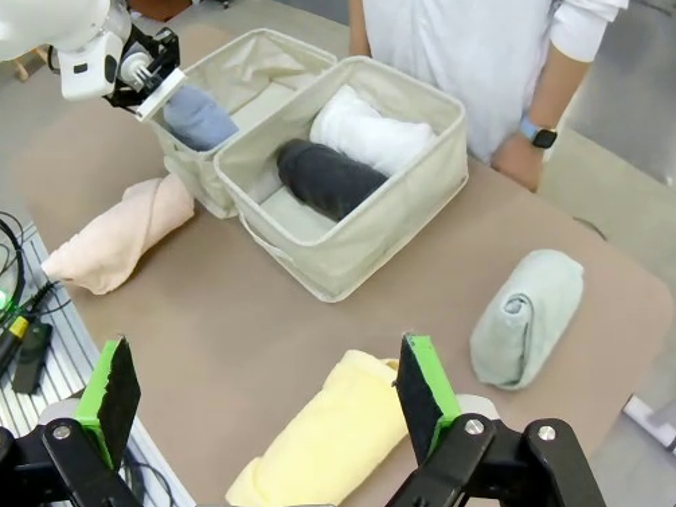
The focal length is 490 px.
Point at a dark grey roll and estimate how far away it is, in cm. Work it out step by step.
Pixel: (332, 183)
Opposite edges: (312, 205), (338, 152)
Span in pixels = √((338 − 312)² + (205 − 152)²) = 59 px
Actual span ≈ 8.1 cm
Distance from the camera = focal length × actual span ÷ span in pixels = 490 × 8.1 ÷ 59 = 67.3 cm
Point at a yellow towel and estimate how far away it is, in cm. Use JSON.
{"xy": [332, 445], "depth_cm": 43.4}
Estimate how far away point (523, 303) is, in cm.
34.7
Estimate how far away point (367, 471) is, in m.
0.441
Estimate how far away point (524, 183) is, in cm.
67.1
